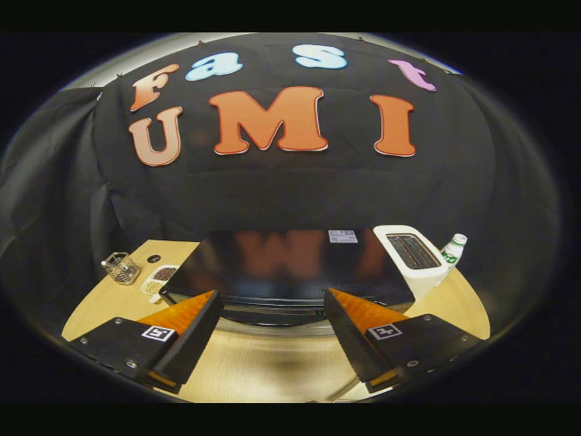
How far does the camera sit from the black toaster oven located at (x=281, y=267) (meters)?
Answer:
0.295
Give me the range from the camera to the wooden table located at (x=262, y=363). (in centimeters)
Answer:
26.8
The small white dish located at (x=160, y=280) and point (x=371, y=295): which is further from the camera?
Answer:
small white dish located at (x=160, y=280)
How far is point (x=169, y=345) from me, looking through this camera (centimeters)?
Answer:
5.7
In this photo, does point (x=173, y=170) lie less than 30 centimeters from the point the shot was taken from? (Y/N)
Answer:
N
